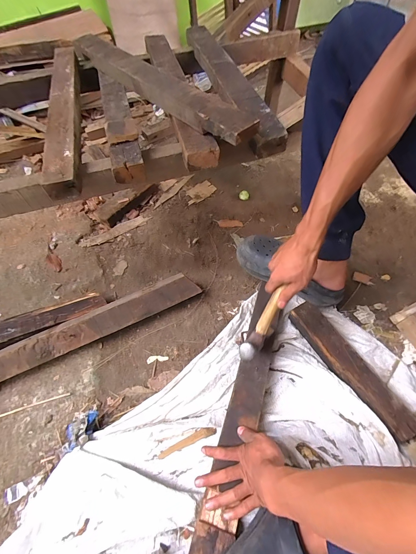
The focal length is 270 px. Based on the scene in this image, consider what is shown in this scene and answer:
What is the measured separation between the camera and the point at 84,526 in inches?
16.79

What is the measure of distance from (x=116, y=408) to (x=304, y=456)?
0.382m

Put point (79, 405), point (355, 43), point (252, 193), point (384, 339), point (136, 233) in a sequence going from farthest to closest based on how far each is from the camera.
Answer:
point (252, 193), point (136, 233), point (384, 339), point (79, 405), point (355, 43)

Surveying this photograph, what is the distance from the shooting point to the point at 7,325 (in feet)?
2.010

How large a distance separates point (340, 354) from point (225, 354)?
245 millimetres

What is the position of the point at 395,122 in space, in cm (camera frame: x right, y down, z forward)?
(23.5, -19.4, 33.6)

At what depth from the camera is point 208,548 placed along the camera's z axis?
0.394 metres

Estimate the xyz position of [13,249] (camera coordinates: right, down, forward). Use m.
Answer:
(-0.576, -0.083, 0.792)

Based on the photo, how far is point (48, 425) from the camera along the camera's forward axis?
0.545 metres

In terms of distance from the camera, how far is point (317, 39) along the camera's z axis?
172.5 centimetres

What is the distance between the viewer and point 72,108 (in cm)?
58.8

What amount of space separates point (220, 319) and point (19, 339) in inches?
18.05

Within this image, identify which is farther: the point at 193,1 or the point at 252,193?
the point at 193,1

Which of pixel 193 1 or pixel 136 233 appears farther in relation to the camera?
pixel 193 1

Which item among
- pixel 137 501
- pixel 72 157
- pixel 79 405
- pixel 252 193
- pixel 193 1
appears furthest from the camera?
pixel 193 1

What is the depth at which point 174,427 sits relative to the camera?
513 mm

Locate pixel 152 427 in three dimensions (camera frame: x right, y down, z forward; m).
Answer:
(-0.106, 0.285, 0.507)

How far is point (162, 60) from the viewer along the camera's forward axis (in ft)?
2.315

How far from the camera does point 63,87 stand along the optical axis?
63.8cm

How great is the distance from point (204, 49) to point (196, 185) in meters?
0.367

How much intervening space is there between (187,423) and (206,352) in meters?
0.147

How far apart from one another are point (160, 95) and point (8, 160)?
817 millimetres
